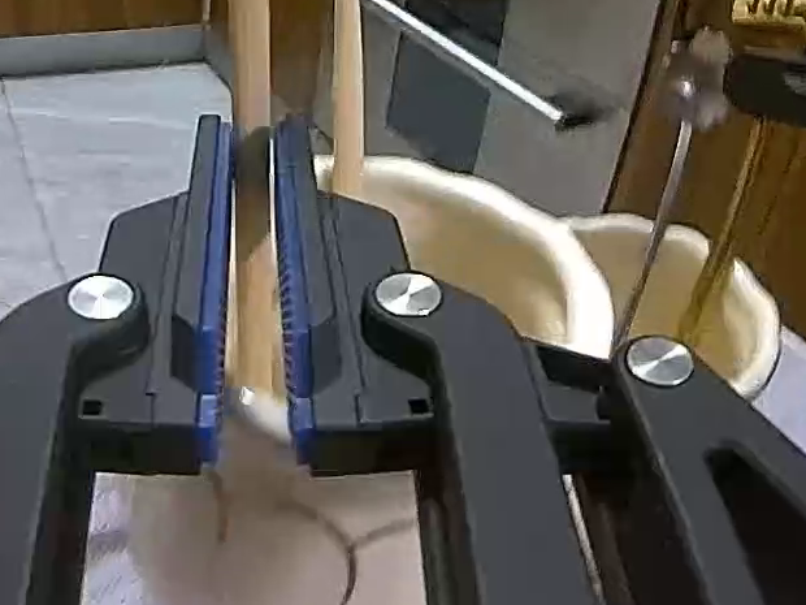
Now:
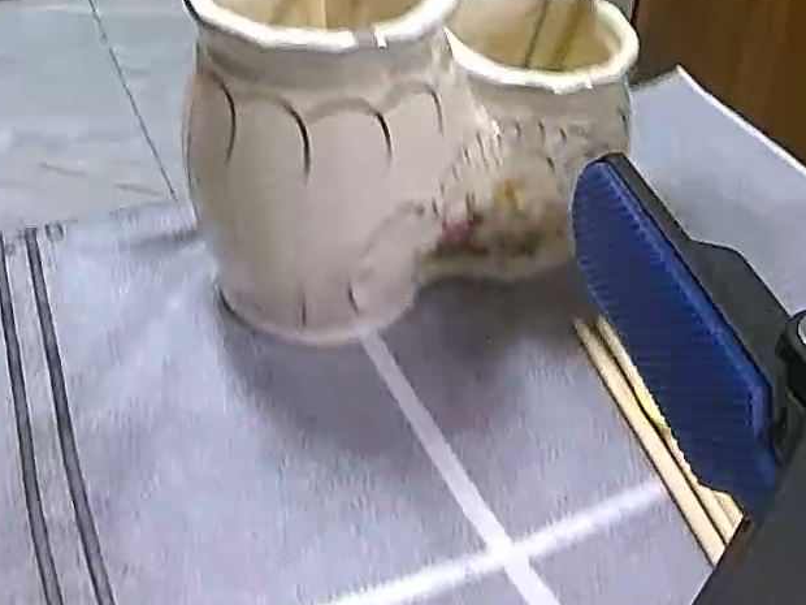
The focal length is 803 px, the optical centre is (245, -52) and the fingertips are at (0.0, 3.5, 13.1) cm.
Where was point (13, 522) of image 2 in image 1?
out of view
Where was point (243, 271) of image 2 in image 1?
out of view
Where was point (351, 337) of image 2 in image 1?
out of view
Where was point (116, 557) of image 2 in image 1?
out of view
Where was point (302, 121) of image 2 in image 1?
[347, 545]
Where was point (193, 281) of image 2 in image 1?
out of view
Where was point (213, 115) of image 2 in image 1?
[195, 495]
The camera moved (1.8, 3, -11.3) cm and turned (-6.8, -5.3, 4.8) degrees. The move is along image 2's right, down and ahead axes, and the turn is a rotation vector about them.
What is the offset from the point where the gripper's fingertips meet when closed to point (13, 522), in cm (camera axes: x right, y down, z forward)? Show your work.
Same point in image 1: out of view, so can't triangulate
Depth by eye ≈ 19.3 cm
Right of the camera ≈ -7.2 cm
Down from the camera ≈ 17.7 cm
From the fingertips = (right, down, depth) − fingertips = (-7.2, 17.7, 19.3) − (0.0, 3.5, 13.1) = (-7.2, 14.2, 6.2) cm
Is that point where the fingertips would close? no
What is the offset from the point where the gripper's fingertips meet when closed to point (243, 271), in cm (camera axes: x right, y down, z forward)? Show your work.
Same point in image 1: out of view, so can't triangulate
Depth by eye ≈ 25.4 cm
Right of the camera ≈ -0.1 cm
Down from the camera ≈ 10.8 cm
From the fingertips = (right, down, depth) − fingertips = (-0.1, 10.8, 25.4) − (0.0, 3.5, 13.1) = (-0.1, 7.3, 12.3) cm
Is that point where the fingertips would close? no
